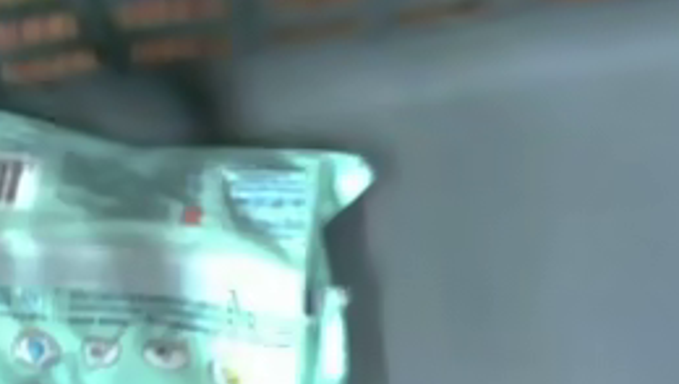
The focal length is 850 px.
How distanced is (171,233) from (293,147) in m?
0.055

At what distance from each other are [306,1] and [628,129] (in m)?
0.107

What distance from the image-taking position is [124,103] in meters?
0.252

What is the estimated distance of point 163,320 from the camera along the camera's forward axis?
0.719 ft

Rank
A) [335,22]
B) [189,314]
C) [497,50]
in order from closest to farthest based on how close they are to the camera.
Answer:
[189,314], [335,22], [497,50]

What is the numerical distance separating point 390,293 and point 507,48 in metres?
0.080

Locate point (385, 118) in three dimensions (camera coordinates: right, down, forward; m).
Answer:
(0.013, -0.021, 0.263)

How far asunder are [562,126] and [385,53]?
0.188 ft

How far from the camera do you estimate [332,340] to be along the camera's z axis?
23.4 centimetres

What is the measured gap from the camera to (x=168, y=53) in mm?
241

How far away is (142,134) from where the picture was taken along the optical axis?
0.829 ft

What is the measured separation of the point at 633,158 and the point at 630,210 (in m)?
0.016

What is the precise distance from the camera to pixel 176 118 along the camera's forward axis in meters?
0.255

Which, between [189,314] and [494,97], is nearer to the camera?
[189,314]

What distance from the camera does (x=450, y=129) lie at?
0.265 m

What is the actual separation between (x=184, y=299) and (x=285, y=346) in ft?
0.097

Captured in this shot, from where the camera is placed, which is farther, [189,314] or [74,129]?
[74,129]

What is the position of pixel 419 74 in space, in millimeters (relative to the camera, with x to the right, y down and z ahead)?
(23, -34, 264)

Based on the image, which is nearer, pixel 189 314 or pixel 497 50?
pixel 189 314

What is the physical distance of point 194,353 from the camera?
22.1 cm

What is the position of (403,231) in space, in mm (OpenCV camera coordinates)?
(18, 12, 259)

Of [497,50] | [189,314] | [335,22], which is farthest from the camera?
[497,50]

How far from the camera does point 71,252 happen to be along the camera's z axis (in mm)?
216
